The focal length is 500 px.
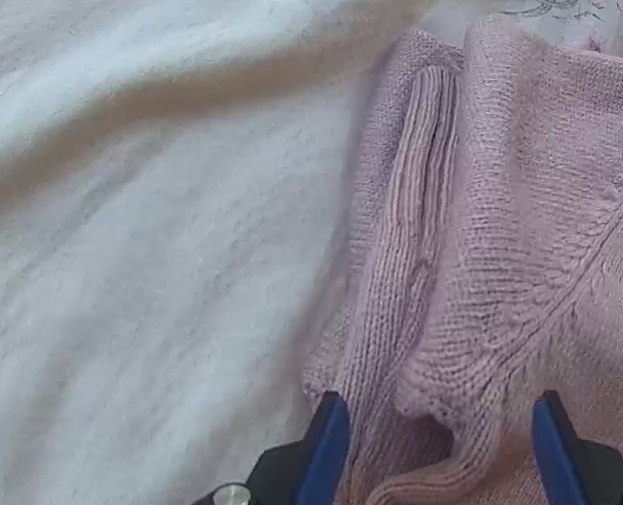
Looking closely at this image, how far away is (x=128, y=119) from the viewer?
143 millimetres

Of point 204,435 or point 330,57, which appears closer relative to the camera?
point 204,435

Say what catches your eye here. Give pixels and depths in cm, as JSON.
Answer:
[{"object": "pink knitted sweater", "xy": [569, 256], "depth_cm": 14.7}, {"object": "floral white bedspread", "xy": [75, 159], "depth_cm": 13.4}]

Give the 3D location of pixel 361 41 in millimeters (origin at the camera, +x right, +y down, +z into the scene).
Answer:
(16, -84, 186)

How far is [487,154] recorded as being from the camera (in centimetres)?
15.3

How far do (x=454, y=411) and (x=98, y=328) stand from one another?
102 mm

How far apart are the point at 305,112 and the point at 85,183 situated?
8.3 cm

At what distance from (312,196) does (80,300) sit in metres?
0.09

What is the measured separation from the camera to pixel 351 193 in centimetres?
18.4

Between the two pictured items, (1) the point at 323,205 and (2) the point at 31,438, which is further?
(1) the point at 323,205

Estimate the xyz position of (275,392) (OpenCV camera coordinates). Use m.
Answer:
(-0.012, 0.044, 0.154)

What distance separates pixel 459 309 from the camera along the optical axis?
137 millimetres

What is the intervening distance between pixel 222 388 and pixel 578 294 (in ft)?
0.38

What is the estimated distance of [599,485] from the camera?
7.0 cm

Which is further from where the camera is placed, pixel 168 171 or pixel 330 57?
pixel 330 57

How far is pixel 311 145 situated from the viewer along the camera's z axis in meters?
0.18

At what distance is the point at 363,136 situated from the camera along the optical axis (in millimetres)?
190

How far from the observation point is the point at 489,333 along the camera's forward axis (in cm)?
13.4
